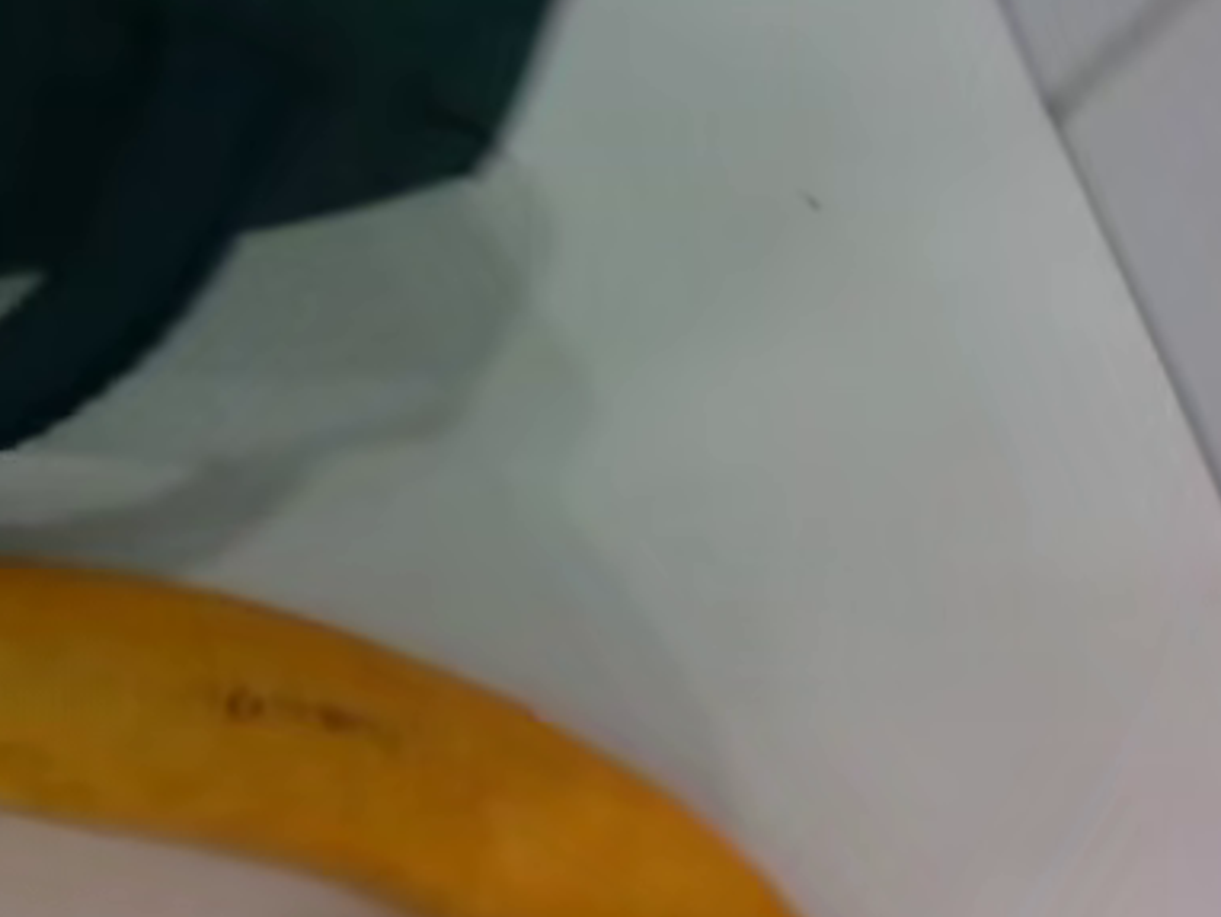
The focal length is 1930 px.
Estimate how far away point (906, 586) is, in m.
0.35
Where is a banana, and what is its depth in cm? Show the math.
Location: (49, 691)
Edge pixels: (290, 864), (373, 642)
Span in pixels = sqrt((373 - 290)^2 + (864 - 642)^2) = 237 px
Physical span: about 3.4 cm
Distance from the camera = focal length * physical span / span in pixels = 1930 * 3.4 / 237 = 27.7 cm
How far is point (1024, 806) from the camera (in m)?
0.34
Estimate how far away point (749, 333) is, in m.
0.37
